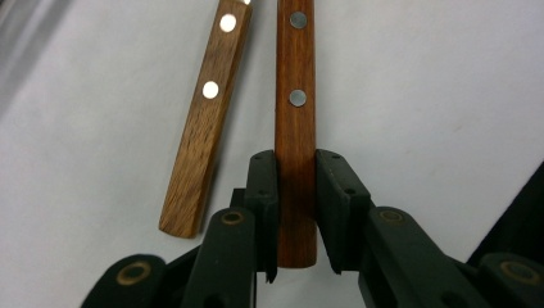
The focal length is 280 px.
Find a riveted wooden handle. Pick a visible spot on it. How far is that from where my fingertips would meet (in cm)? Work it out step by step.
Where the fingertips would meet: at (295, 172), depth ~ 11.4 cm
Riveted wooden handle: at (193, 164), depth ~ 11.5 cm
Ahead = object depth - fingertip depth = 11.5 - 11.4 = 0.1 cm
Right of the fingertips ~ -4.2 cm
Down from the fingertips ~ -0.3 cm
Distance = sqrt(ahead**2 + right**2 + down**2) = sqrt(0.1**2 + (-4.2)**2 + (-0.3)**2) = 4.2 cm
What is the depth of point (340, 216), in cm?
6.9
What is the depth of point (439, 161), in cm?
11.6
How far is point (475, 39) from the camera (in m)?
0.115
